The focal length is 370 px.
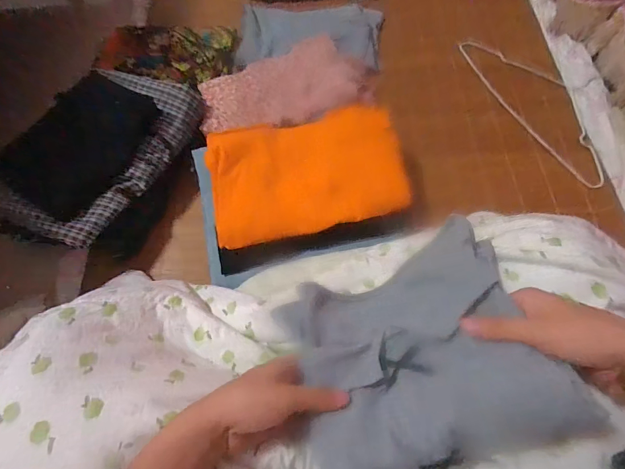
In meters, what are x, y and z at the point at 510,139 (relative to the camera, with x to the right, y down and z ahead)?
(0.354, -0.169, 0.656)

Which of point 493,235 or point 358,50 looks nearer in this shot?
point 493,235

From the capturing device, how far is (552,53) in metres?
0.748

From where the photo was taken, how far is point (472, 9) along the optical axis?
832 mm

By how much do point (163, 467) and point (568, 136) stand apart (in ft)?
2.651

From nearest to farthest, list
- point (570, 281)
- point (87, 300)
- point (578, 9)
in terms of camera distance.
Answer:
1. point (570, 281)
2. point (87, 300)
3. point (578, 9)

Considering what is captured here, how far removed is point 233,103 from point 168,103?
0.345ft

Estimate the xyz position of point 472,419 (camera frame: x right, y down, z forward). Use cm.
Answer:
(13.2, 15.4, 30.5)

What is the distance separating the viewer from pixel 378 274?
0.484 meters

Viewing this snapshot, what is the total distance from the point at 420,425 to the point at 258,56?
714mm

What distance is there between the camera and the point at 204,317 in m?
0.440

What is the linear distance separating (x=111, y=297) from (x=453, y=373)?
36.8 centimetres

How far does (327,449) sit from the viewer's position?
330 millimetres

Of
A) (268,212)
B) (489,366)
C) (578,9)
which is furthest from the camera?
(578,9)

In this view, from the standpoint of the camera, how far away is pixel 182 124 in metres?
0.603

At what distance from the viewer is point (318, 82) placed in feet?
2.231

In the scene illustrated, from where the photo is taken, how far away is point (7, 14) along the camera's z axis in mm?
593

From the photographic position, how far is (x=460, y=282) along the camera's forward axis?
351 mm

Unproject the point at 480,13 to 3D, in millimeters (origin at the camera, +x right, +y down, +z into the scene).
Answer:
(375, -494, 823)

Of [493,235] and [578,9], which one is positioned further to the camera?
[578,9]

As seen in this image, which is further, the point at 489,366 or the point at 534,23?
the point at 534,23

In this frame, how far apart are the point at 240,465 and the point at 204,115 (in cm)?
51.2

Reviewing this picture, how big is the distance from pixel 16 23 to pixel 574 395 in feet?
2.937
